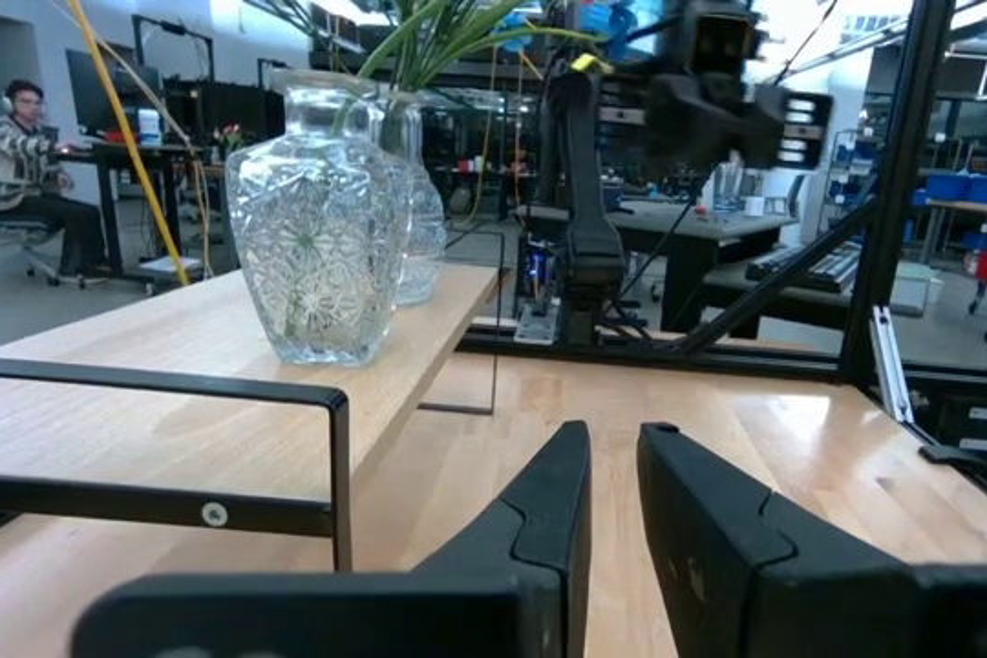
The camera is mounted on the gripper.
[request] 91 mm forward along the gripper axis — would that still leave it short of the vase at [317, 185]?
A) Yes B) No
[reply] A) Yes
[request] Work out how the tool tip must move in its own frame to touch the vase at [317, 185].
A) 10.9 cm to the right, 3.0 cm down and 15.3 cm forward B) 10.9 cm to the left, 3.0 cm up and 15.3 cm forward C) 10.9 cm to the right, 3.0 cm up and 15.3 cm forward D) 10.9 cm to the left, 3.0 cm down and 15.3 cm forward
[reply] B) 10.9 cm to the left, 3.0 cm up and 15.3 cm forward
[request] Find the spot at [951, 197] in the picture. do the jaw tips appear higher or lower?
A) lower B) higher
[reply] A) lower
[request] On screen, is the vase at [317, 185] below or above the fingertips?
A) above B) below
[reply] A) above
